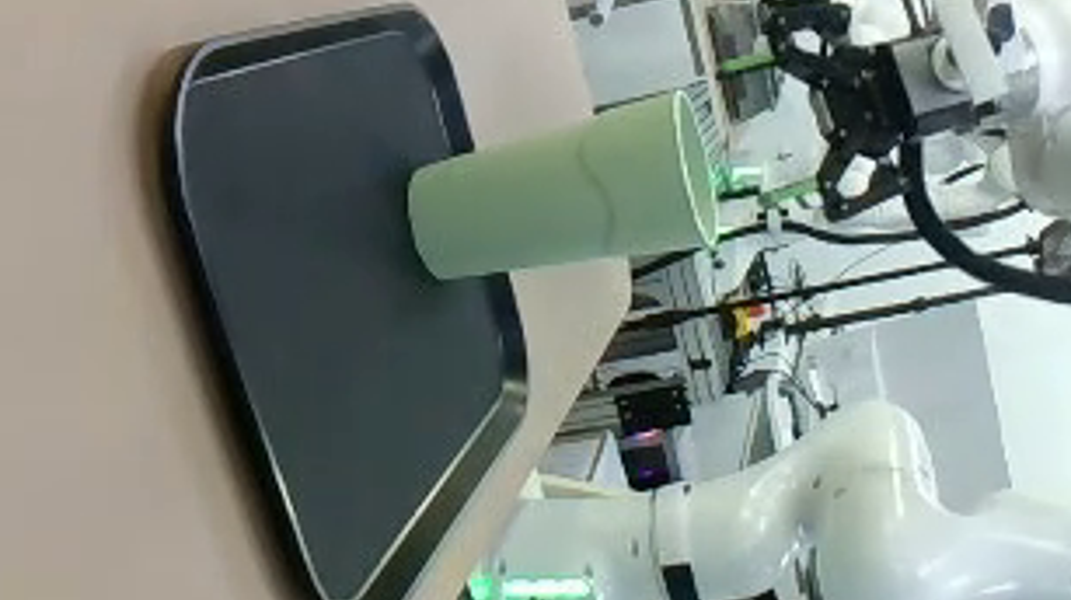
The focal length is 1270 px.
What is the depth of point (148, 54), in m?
0.46
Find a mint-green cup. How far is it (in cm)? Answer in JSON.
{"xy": [619, 183], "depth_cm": 64.4}
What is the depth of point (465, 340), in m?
0.73
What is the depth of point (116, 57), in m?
0.43
